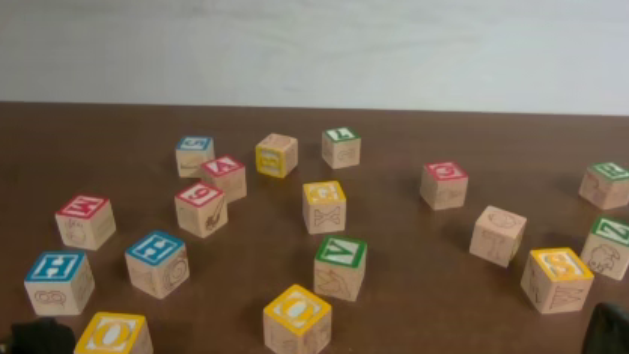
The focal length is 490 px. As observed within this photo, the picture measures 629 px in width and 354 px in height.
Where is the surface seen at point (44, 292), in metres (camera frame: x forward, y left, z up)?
(0.314, 0.174, -0.075)

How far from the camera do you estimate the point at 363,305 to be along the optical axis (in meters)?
0.339

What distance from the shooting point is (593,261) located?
0.370 meters

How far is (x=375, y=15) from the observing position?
1.885 feet

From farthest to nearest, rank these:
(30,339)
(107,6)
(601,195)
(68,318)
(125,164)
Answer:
1. (107,6)
2. (125,164)
3. (601,195)
4. (68,318)
5. (30,339)

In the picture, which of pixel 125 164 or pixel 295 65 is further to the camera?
pixel 295 65

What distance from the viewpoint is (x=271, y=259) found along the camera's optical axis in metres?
0.380

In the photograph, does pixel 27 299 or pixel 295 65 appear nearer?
pixel 27 299

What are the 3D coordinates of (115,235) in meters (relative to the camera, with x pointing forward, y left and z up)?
(0.405, 0.165, -0.049)

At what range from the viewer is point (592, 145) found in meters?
0.549

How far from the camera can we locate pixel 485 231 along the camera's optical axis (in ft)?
1.219

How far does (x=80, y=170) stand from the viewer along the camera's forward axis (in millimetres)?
497

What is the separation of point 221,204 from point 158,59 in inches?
11.43

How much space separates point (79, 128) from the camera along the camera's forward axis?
0.581 meters

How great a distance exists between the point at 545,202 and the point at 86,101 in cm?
56.7

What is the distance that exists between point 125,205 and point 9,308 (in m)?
0.132

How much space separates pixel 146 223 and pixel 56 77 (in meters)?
0.332

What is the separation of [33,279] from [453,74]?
1.642 ft

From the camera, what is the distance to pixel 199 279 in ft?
1.185

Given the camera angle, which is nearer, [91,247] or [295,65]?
[91,247]

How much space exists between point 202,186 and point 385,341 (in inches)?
7.76

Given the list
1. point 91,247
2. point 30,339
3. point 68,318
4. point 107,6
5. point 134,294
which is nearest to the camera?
point 30,339

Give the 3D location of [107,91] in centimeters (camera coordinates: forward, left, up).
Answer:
(63.8, 27.2, 11.3)
